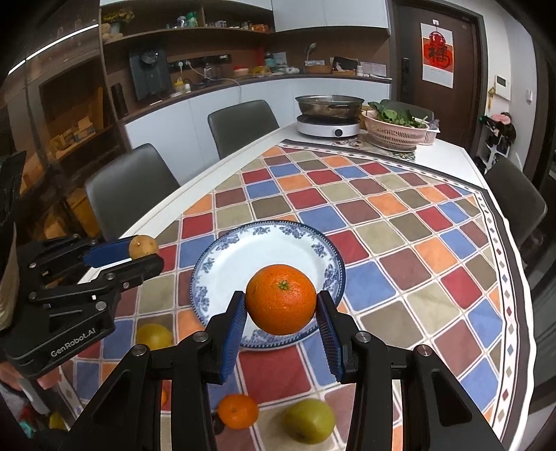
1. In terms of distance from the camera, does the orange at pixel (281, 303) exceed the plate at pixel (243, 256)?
no
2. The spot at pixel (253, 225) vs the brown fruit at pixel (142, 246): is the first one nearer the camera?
no
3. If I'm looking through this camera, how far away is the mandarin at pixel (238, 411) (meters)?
0.148 m
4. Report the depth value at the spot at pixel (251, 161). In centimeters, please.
60.7 cm
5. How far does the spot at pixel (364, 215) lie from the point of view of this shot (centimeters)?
38.2 cm
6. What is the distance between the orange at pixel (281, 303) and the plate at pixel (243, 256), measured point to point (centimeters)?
23.5 cm
